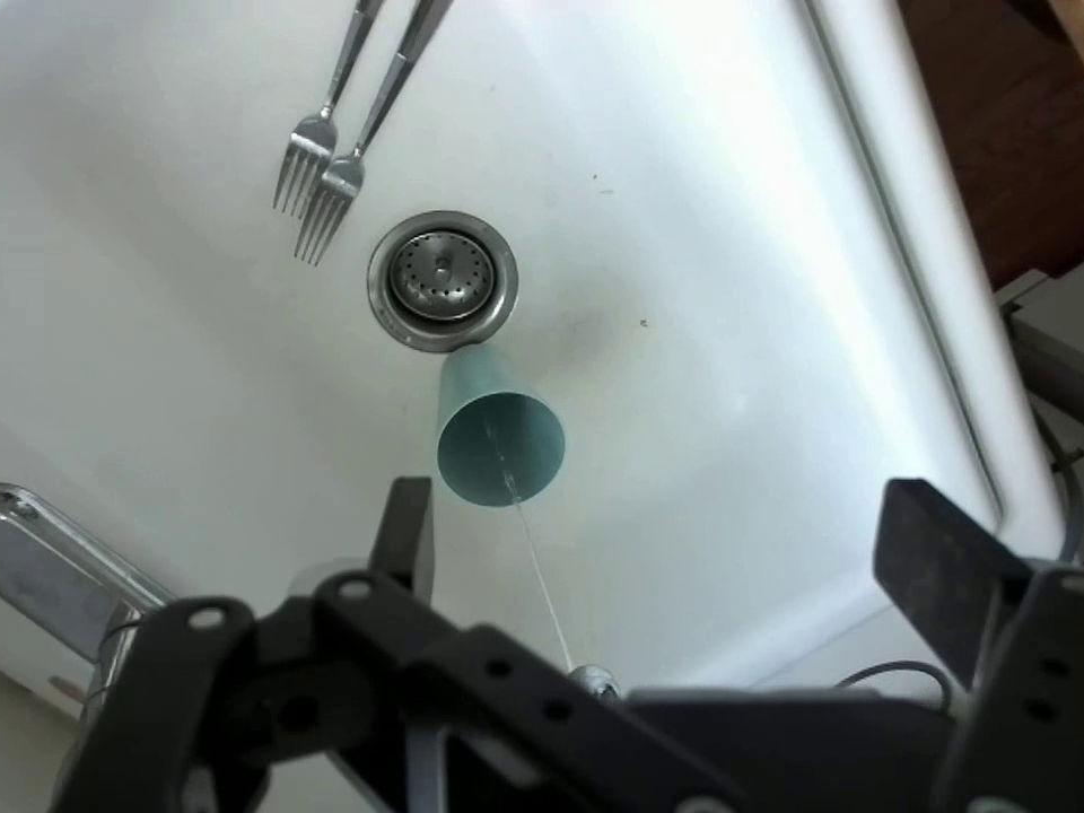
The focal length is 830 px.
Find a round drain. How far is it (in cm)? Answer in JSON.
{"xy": [443, 261], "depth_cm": 62.9}
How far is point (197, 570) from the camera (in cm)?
50.3
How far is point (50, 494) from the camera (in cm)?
44.6
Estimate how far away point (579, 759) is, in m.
0.076
